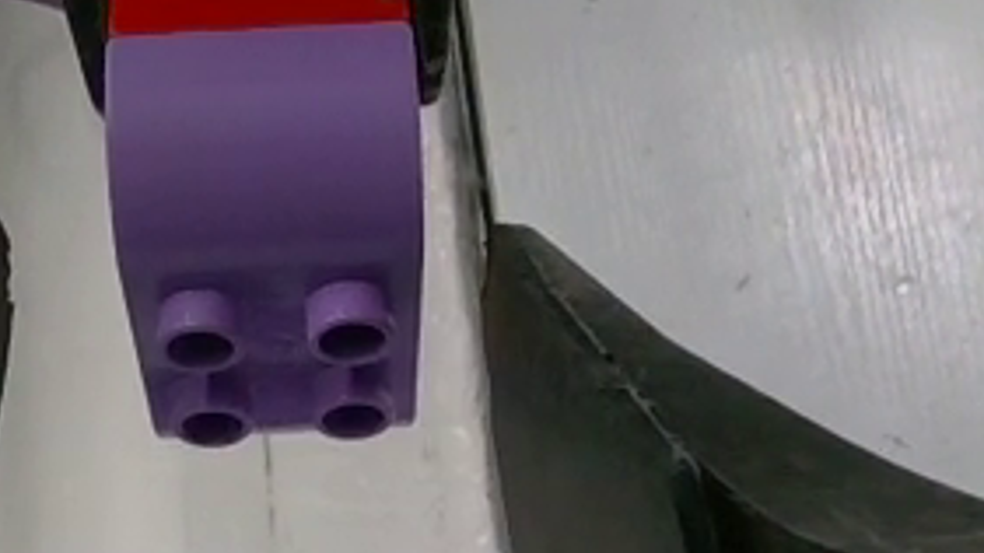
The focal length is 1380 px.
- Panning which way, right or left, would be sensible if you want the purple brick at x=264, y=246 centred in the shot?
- left
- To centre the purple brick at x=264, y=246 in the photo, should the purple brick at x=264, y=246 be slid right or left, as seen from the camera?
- right
